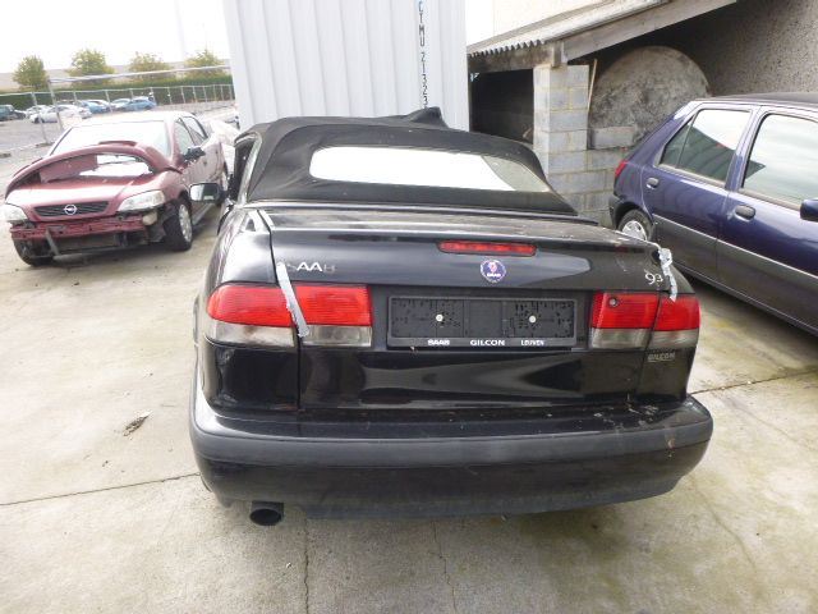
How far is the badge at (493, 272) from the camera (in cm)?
159.7
